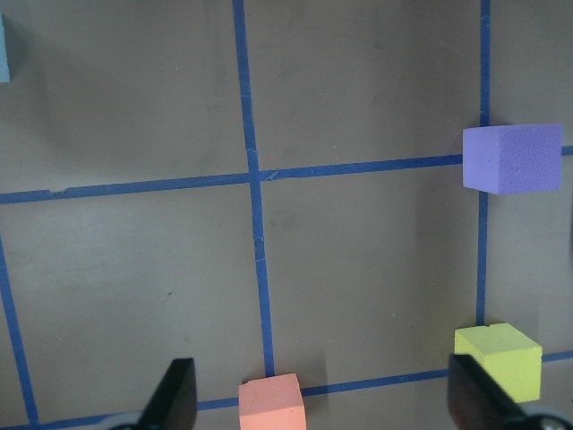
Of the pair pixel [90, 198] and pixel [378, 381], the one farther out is pixel [378, 381].
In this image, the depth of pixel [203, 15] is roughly 0.374 m.
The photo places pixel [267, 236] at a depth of 0.418 m.
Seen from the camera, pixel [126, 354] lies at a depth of 0.423 m.
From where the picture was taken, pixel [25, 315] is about 0.405 m away.
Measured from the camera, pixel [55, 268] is 0.400 m away.
